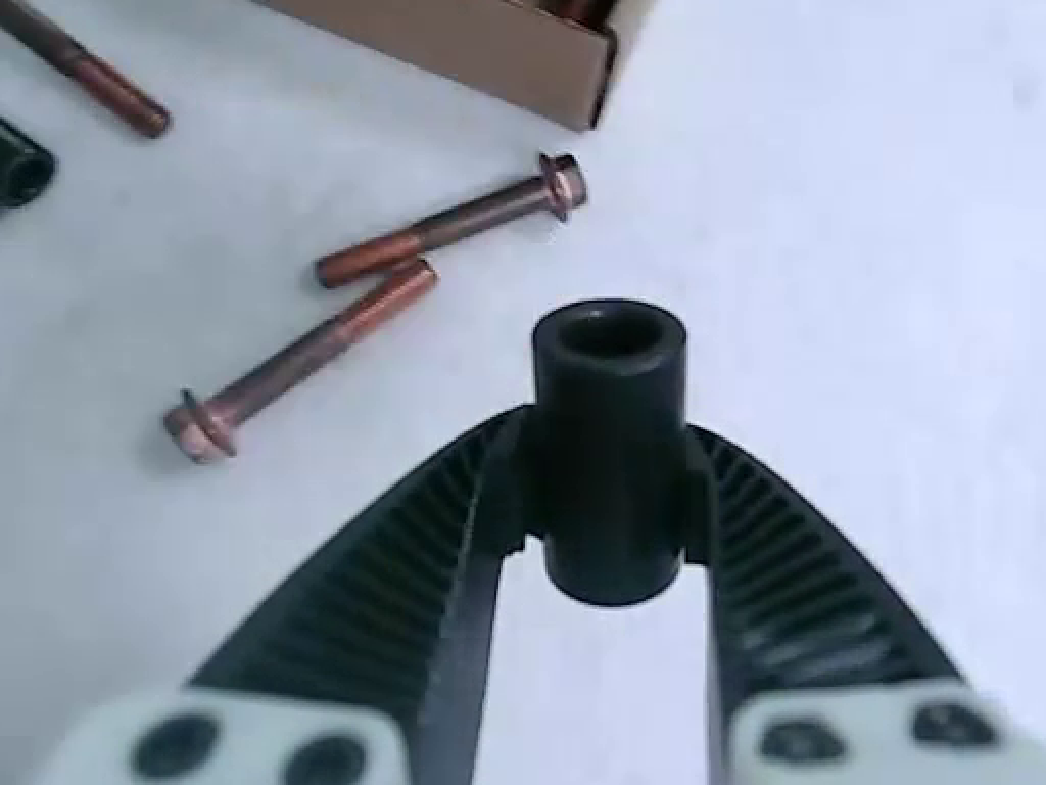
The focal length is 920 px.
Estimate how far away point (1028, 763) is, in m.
0.072
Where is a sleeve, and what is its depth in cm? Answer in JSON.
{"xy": [609, 375], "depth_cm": 11.5}
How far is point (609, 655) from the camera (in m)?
0.232
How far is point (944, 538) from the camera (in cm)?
25.2
